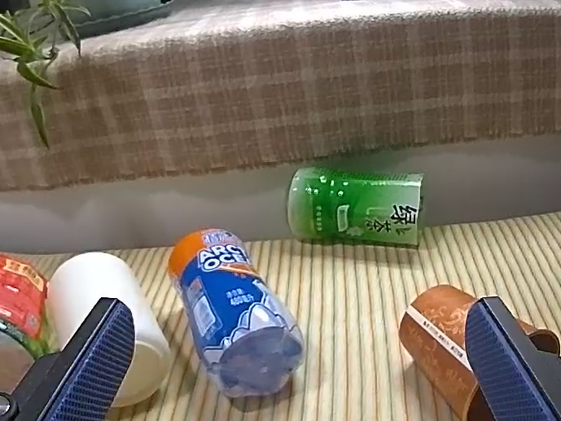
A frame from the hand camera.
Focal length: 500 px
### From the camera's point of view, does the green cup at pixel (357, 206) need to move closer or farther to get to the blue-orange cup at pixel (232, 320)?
closer

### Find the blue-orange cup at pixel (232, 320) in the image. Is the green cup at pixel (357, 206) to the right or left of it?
right

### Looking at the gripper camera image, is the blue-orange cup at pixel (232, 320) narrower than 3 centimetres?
no

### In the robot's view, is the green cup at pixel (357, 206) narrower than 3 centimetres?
no

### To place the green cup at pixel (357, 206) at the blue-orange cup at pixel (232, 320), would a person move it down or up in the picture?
down

